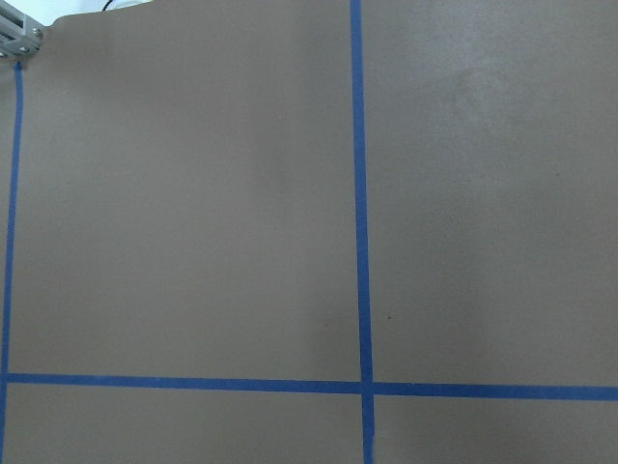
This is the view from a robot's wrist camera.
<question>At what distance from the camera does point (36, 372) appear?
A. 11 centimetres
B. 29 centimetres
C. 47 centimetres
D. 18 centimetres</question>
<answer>C</answer>
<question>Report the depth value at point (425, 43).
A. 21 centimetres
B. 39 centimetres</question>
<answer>B</answer>
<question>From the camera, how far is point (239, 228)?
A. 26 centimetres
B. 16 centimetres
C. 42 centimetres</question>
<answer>C</answer>
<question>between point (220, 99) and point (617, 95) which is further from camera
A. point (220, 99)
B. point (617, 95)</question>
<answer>A</answer>
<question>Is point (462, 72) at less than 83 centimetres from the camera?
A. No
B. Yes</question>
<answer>B</answer>
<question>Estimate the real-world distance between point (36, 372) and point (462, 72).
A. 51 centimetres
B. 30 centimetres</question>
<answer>A</answer>
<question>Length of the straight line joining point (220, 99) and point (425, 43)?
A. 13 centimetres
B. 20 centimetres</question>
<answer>B</answer>
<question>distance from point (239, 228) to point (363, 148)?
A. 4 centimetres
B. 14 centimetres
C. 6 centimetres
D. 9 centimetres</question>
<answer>B</answer>
